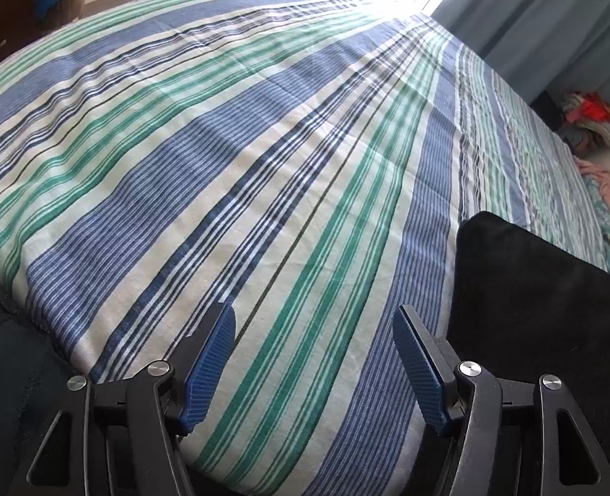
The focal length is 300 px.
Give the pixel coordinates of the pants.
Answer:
(559, 327)

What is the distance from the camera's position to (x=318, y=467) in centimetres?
14.1

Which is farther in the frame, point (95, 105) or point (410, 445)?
point (95, 105)

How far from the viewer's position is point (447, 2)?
57.20 inches

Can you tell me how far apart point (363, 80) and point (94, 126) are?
0.36 metres

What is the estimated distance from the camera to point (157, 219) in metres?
0.17

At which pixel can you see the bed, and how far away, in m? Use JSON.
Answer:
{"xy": [243, 152], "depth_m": 0.229}

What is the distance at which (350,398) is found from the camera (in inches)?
6.58

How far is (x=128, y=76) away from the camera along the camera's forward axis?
0.22 m

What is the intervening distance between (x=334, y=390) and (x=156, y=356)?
0.342 feet

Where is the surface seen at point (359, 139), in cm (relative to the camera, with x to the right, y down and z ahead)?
(6.0, -11.9, 31.1)

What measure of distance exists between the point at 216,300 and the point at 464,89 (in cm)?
80.5

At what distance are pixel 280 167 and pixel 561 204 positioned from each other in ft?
3.03

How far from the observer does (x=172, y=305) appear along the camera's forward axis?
15.6 cm

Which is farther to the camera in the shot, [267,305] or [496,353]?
[496,353]

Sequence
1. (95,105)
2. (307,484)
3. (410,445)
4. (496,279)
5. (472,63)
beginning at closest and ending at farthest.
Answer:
(307,484) < (410,445) < (95,105) < (496,279) < (472,63)

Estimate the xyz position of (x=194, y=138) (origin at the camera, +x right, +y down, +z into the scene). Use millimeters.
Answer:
(-89, -86, 217)

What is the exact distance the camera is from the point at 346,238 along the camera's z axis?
22.9 centimetres

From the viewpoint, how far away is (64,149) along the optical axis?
0.536 ft
